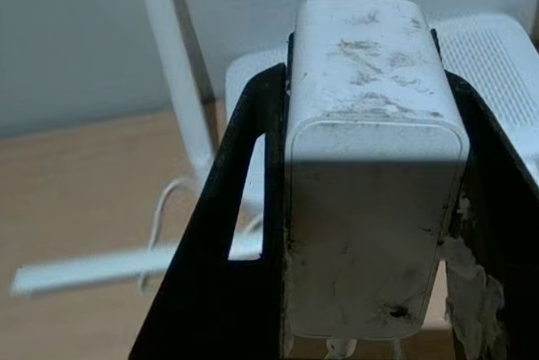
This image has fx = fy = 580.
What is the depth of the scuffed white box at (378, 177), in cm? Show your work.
Physical span ≈ 3.2 cm
Opposite edges: (286, 177), (461, 177)
Apparent span = 461 - 286 = 175 px
Distance from the camera = focal length · physical span / apparent span = 580 · 3.2 / 175 = 10.6 cm
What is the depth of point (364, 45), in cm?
12.1
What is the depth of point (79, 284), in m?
0.352
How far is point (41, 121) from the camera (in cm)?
41.3
